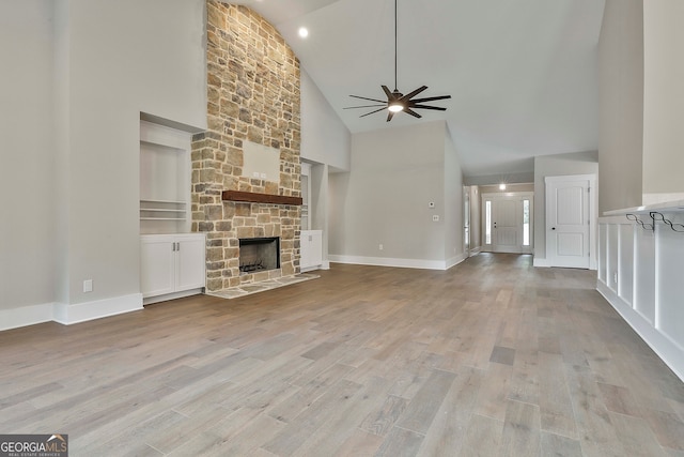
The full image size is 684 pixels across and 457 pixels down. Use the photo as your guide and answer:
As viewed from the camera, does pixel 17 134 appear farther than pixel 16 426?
Yes

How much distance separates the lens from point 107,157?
3.80m

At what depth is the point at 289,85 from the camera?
647 cm

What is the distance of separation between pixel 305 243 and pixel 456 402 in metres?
5.41

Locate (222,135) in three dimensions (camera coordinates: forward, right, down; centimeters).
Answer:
(509, -181, -142)

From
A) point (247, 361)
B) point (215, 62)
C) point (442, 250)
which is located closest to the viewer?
point (247, 361)

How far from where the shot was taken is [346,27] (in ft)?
19.3

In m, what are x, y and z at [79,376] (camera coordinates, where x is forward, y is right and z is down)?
(2.26, -1.78, 1.00)

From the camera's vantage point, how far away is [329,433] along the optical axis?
1.63 meters

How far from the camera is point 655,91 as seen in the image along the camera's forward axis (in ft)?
9.62

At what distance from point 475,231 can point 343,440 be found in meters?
11.5

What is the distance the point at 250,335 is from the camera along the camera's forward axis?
3086 millimetres

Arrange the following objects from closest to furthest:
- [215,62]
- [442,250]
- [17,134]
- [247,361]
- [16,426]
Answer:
[16,426] < [247,361] < [17,134] < [215,62] < [442,250]

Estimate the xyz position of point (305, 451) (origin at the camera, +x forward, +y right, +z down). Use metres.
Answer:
(1.50, -0.17, 1.00)

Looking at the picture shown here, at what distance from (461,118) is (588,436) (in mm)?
6788

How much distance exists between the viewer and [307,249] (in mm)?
7129

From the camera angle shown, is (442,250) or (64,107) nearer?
(64,107)

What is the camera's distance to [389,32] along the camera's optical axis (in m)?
5.74

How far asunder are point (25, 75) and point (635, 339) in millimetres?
6387

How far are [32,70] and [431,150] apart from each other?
664 cm

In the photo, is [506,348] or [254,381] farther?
[506,348]

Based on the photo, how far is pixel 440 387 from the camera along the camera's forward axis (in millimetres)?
2086

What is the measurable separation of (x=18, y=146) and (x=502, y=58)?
6.79 metres
